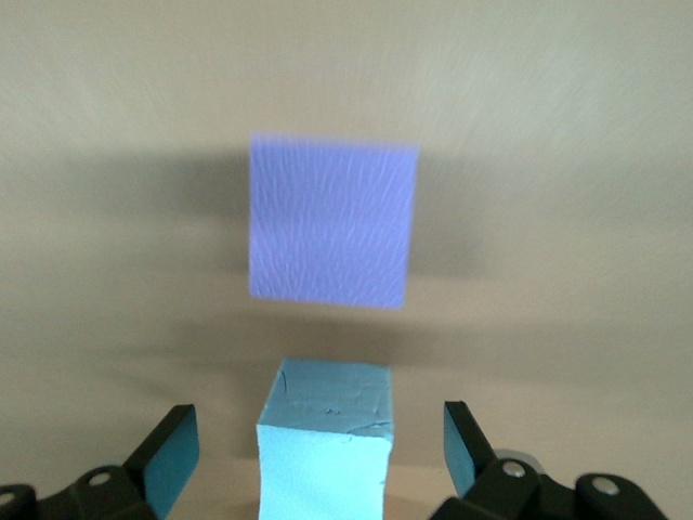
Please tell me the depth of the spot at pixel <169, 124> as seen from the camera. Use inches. 7.9 in
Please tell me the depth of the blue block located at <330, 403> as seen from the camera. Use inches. 7.6 in
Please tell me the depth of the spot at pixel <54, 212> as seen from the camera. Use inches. 8.5 in
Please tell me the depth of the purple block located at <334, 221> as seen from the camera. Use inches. 5.9 in
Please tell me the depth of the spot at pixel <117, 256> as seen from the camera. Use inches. 8.7 in
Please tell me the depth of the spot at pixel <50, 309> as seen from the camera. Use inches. 9.1 in
